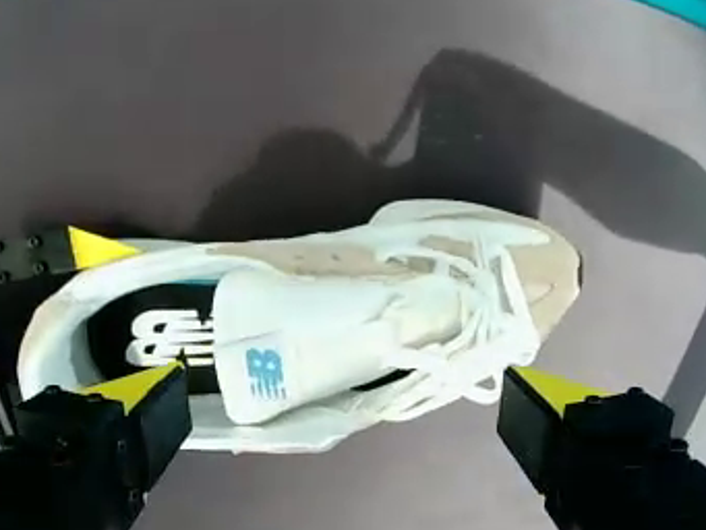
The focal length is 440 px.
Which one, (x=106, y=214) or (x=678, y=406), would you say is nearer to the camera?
(x=106, y=214)

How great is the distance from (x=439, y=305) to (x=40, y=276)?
7.14 inches

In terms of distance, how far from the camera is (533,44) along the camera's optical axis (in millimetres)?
279

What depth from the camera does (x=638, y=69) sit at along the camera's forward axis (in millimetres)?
310

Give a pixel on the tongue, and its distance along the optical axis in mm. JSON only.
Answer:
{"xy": [278, 367], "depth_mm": 161}

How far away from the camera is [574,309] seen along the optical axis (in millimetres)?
304

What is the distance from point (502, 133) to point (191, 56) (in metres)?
0.21

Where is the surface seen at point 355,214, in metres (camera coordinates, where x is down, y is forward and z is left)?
(-0.030, 0.257, -0.001)

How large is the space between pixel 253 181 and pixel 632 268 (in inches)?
12.22

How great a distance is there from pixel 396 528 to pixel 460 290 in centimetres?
21.2

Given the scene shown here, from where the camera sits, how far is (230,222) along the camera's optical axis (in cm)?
24.0

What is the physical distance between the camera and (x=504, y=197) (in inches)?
11.04

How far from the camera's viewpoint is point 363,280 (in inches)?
6.92

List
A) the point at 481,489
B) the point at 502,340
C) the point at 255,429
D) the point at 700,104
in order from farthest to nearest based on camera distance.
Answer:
1. the point at 700,104
2. the point at 481,489
3. the point at 502,340
4. the point at 255,429

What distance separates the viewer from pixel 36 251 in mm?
162

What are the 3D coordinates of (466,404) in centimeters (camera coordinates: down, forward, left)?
(9.9, 28.7, -7.9)

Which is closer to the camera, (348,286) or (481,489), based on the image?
(348,286)

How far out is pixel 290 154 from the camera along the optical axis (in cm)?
24.5
